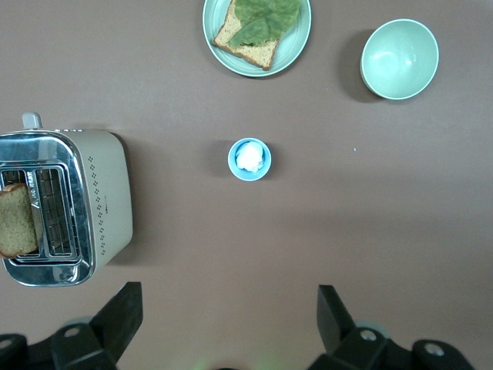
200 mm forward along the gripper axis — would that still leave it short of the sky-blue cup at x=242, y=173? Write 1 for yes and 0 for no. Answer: 1
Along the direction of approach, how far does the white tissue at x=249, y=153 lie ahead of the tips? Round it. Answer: 43 cm
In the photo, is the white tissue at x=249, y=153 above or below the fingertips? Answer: above
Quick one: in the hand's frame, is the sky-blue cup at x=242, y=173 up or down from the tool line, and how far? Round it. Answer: 5 cm up
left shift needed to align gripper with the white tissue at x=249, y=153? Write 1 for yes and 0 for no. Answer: 0
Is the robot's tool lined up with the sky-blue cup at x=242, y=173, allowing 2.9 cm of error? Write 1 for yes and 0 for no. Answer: 0
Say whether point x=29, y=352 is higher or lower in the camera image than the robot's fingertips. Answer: lower
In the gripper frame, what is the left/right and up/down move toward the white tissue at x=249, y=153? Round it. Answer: 1 cm right, then 9 cm up
